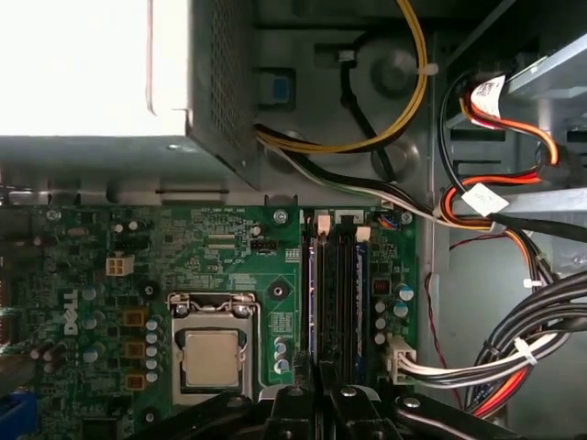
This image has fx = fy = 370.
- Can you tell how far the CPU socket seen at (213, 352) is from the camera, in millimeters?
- 205 mm
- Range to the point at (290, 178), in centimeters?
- 21.8 cm
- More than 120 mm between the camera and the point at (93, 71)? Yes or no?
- no
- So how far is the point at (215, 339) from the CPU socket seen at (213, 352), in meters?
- 0.007 m
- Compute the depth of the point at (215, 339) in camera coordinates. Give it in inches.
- 8.1 in
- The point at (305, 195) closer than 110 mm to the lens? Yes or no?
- no
